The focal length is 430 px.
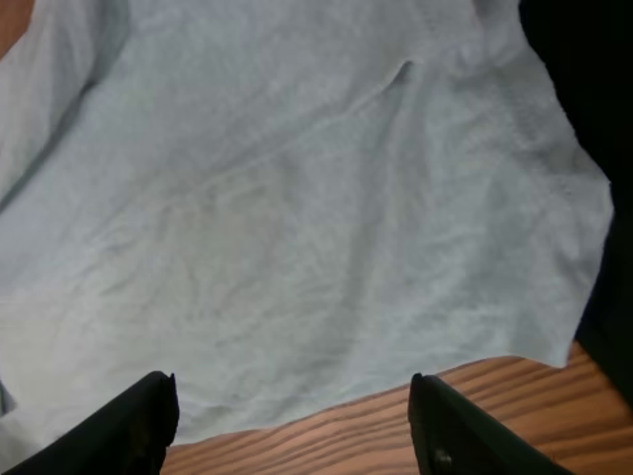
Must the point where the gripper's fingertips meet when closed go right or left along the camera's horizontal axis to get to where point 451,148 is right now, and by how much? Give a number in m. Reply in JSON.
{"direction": "right", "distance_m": 0.064}

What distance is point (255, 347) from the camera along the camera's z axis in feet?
0.886

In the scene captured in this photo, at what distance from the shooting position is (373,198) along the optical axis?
0.688 feet

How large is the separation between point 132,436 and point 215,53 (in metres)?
0.181

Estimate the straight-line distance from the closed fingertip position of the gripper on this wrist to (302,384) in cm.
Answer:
18.7

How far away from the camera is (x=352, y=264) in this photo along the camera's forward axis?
0.227m

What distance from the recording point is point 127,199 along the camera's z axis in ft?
0.831

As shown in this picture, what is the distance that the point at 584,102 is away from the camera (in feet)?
0.552

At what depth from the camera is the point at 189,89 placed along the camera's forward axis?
21.4 cm

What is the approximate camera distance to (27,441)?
1.347ft

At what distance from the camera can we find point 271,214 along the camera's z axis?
22.9cm

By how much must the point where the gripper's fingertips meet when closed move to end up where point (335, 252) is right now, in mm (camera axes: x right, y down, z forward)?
(15, -27, 132)

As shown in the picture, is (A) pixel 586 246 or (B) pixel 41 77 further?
(B) pixel 41 77

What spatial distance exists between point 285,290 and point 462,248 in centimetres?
9.9

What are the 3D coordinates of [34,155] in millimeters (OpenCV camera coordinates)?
(-180, -53, 261)

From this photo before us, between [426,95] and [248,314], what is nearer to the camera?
[426,95]

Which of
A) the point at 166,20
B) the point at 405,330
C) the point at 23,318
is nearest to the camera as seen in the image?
the point at 166,20

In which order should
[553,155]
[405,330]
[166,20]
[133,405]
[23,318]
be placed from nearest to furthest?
[133,405] < [553,155] < [166,20] < [405,330] < [23,318]

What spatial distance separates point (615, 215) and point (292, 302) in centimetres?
15.9

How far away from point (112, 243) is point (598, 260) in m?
0.265

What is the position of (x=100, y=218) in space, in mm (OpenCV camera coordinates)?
(-138, -12, 265)

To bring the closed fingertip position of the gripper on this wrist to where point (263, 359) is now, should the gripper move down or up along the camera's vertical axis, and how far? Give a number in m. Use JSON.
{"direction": "down", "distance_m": 0.044}

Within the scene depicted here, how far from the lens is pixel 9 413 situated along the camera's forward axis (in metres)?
0.399

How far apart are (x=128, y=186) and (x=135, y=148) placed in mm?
25

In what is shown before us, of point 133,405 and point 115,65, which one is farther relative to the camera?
point 115,65

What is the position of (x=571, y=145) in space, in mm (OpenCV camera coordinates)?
(102, -37, 175)

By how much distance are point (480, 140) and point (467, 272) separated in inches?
2.52
